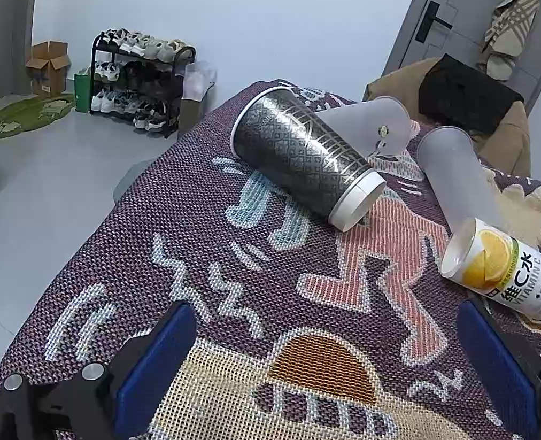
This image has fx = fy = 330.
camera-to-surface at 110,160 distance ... 61.5 inches.
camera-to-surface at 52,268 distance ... 40.8 inches.
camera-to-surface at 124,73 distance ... 65.0 inches.
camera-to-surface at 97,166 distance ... 59.6 inches.
